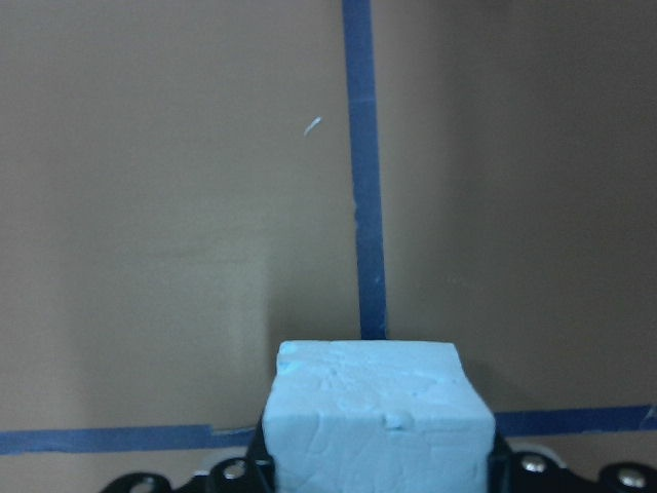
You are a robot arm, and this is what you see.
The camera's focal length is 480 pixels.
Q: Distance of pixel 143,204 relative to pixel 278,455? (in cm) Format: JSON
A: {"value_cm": 10.3}
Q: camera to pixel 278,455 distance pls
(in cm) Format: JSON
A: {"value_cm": 12.2}
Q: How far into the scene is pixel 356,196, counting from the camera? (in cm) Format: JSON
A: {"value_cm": 17.1}
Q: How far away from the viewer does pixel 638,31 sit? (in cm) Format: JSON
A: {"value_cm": 16.1}
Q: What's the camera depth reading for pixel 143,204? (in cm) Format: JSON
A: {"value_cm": 17.5}
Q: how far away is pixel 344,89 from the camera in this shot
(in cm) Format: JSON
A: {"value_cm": 16.7}
